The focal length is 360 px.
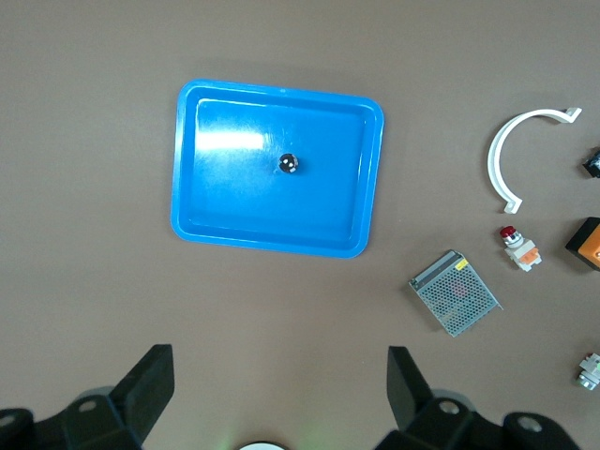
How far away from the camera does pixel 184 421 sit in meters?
0.697

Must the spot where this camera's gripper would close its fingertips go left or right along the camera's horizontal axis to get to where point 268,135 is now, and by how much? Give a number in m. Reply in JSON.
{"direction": "left", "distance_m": 0.048}

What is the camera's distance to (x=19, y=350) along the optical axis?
0.673 meters

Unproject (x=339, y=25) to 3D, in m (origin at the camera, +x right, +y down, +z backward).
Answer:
(0.060, -0.334, -0.593)

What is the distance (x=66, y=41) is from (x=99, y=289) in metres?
0.424

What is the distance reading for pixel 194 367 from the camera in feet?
2.232

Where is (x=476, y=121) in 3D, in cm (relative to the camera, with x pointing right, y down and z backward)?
(29.6, -18.4, -61.6)

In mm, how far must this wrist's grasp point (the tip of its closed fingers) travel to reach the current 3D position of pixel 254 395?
589

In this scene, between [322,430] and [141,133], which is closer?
[141,133]

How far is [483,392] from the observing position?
69.1 cm

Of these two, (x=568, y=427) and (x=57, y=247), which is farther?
(x=568, y=427)

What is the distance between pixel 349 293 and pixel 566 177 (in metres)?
0.432

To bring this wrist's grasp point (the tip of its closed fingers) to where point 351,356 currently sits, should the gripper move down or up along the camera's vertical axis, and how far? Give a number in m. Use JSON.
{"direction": "down", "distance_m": 0.177}

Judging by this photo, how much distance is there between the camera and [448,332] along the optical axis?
0.633 meters

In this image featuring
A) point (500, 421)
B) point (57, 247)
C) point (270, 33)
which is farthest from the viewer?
point (500, 421)

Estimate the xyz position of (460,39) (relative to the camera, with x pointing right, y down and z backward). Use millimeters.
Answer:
(261, -314, -597)

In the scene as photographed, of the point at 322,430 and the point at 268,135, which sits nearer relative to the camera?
the point at 268,135

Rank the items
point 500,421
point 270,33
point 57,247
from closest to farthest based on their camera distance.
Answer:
1. point 270,33
2. point 57,247
3. point 500,421

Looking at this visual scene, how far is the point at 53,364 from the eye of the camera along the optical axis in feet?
2.223

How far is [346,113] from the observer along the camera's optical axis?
0.610 metres

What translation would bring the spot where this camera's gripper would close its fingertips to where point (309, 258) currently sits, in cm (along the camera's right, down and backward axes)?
(2.3, -1.0, -48.5)

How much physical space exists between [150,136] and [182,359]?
409 millimetres

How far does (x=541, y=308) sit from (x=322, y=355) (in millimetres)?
414

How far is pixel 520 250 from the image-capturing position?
0.620 meters

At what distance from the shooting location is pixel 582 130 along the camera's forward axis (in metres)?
0.619

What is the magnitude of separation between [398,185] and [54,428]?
59.5 cm

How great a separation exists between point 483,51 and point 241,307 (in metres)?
0.605
